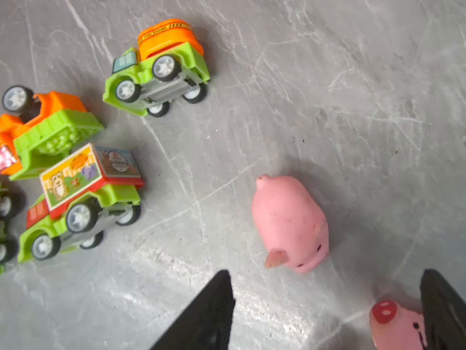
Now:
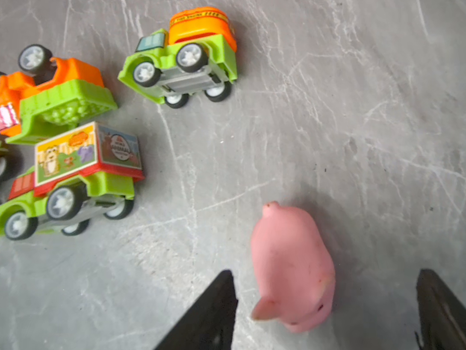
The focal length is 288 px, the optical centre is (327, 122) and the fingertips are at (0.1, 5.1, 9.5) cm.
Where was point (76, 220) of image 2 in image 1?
[93, 233]
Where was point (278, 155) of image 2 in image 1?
[260, 137]
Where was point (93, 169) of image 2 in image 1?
[100, 184]
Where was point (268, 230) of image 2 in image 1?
[264, 198]
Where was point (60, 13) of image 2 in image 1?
[24, 52]
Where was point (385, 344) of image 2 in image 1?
[377, 266]
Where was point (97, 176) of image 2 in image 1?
[104, 189]
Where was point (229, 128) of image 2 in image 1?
[212, 123]
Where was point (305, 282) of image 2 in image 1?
[303, 231]
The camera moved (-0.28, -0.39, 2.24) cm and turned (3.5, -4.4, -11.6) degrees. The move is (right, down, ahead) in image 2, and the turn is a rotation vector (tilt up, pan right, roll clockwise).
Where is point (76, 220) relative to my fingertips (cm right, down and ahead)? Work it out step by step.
Same point in image 1: (93, 233)
Lens distortion: small, but non-square pixels can throw off triangulation
Depth ≈ 13.1 cm
Right of the camera ≈ -11.4 cm
Down from the camera ≈ 4.2 cm
Offset = (right, down, depth) - fingertips = (-11.4, 4.2, 13.1) - (0.1, 5.1, 9.5) = (-11.5, -0.9, 3.6) cm
If I closed now, would that point be between the fingertips? no
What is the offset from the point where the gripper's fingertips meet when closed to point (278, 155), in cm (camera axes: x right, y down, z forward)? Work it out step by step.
Same point in image 1: (260, 137)
Lens distortion: small, but non-square pixels can throw off triangulation
Depth ≈ 14.7 cm
Right of the camera = (x - centre x) · depth / focal length = (278 - 327) · 14.7 / 288 = -2.5 cm
Down from the camera = (y - centre y) · depth / focal length = (155 - 122) · 14.7 / 288 = 1.7 cm
Offset = (right, down, depth) - fingertips = (-2.5, 1.7, 14.7) - (0.1, 5.1, 9.5) = (-2.6, -3.4, 5.2) cm
If I closed now, would that point be between the fingertips? no
